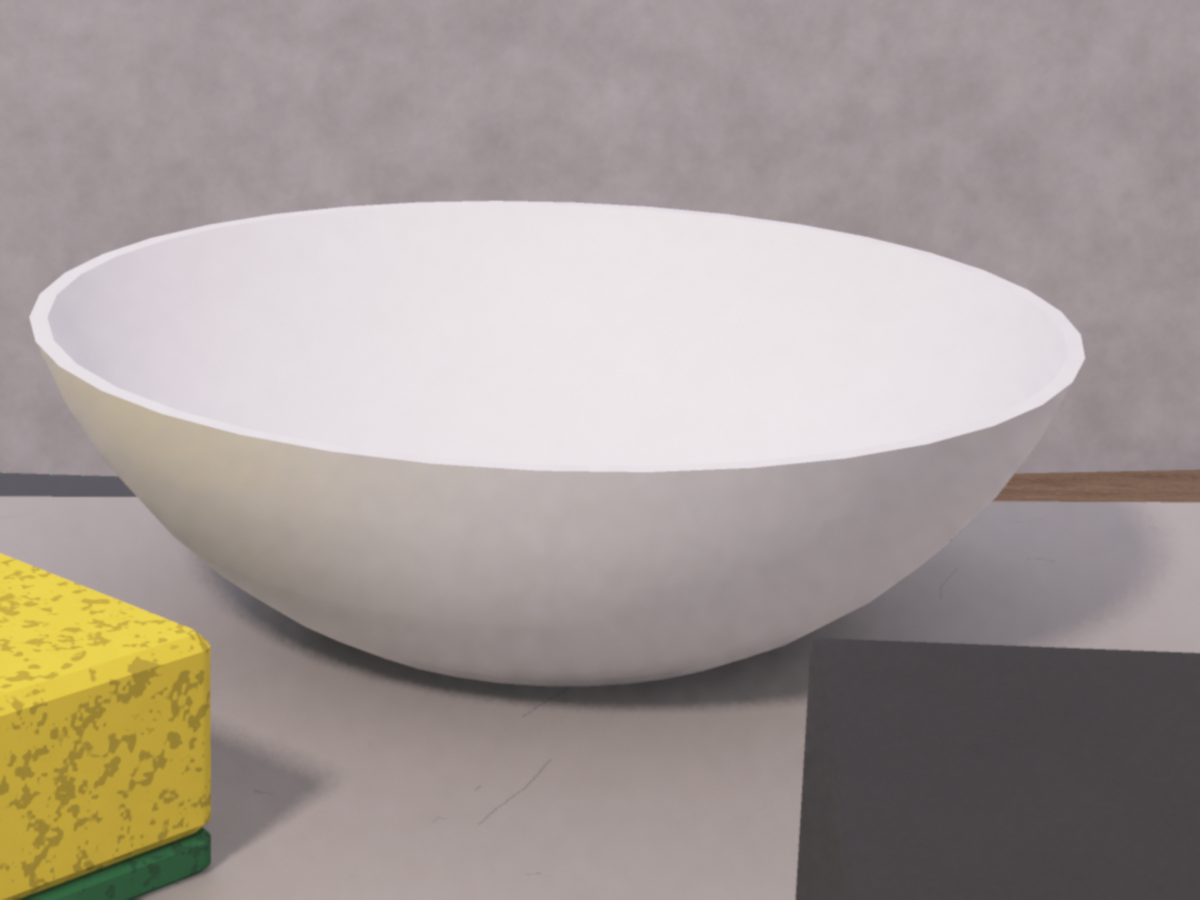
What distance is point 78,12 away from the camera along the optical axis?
2.80 metres

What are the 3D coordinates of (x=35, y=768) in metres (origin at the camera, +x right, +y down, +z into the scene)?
(-0.076, 0.043, 0.404)

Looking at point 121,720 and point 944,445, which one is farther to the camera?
point 944,445

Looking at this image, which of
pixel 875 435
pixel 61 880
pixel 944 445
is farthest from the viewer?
pixel 875 435

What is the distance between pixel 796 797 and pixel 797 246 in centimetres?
16.8

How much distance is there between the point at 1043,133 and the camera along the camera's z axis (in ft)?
9.84

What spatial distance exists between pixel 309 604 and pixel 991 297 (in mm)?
154

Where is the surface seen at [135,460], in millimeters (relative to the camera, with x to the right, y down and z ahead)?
(-75, 2, 484)

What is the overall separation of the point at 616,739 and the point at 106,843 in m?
0.10

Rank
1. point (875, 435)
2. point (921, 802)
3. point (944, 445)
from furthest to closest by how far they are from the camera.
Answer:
point (875, 435), point (944, 445), point (921, 802)

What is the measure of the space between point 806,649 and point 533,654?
66mm

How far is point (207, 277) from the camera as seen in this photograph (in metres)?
0.58

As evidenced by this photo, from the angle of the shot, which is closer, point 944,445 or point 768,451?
point 944,445

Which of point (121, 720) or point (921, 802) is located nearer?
point (921, 802)

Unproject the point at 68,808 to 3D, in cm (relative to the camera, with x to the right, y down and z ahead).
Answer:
(-7.3, 4.9, 41.1)

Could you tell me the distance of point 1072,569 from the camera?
0.58 m

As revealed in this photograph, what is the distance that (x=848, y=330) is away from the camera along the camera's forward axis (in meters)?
0.59

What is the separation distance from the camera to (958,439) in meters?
0.47

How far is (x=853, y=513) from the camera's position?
0.47 m

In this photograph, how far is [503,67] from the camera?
2.88 meters

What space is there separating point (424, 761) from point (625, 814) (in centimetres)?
3.6

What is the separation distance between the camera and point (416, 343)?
0.61 metres

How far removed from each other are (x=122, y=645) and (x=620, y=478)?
78mm
